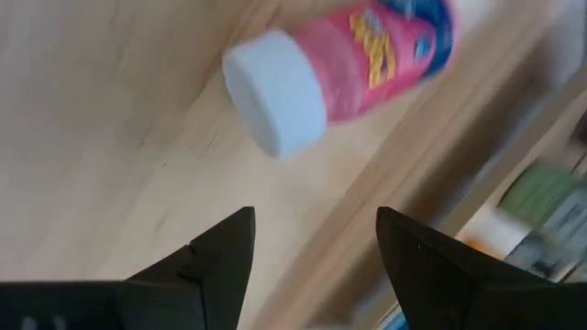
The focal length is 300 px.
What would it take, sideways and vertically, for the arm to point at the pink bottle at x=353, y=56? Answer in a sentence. For the TCP to aim directly at the pink bottle at x=353, y=56, the required in-plane correction is 7 millimetres right and 55 millimetres up.
